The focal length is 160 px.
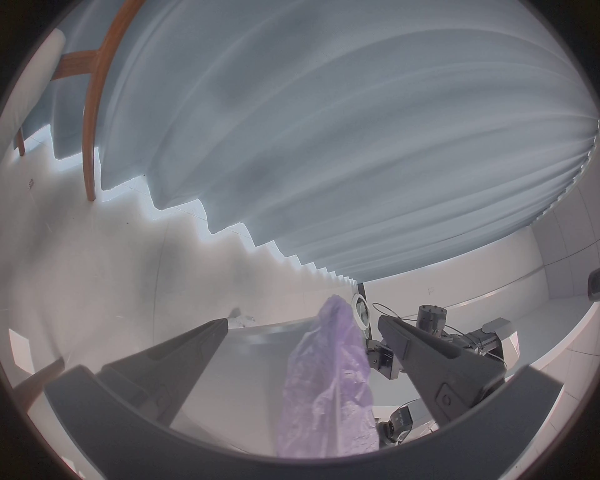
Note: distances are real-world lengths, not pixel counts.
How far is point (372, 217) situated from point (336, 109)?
0.449m

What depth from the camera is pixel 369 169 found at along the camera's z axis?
17.91 inches

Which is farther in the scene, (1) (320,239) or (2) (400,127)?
(1) (320,239)

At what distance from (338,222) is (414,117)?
479 millimetres

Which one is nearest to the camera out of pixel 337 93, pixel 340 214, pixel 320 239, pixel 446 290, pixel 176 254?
pixel 337 93

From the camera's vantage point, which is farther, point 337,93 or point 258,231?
point 258,231

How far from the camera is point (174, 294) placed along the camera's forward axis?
39.4 centimetres

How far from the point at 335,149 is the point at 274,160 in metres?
0.156

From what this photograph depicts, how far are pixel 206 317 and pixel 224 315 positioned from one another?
0.080 m

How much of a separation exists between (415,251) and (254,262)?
1.115 meters

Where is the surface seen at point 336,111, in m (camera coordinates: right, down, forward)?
(0.074, -0.271, 0.277)

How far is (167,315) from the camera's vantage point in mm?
354

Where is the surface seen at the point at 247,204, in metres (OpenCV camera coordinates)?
(-0.164, -0.113, 0.480)

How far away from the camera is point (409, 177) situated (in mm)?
423

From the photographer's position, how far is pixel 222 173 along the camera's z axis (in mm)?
404

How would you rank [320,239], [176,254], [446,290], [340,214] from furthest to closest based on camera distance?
1. [446,290]
2. [320,239]
3. [340,214]
4. [176,254]

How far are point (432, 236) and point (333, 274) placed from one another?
0.897 metres

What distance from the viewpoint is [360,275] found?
5.607 feet

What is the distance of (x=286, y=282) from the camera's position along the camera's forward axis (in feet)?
2.952

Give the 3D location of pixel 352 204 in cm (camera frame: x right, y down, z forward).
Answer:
(18.4, -13.1, 55.8)

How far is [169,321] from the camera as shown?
1.158ft

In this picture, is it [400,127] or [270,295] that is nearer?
[400,127]

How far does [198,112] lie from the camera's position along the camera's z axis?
216 millimetres
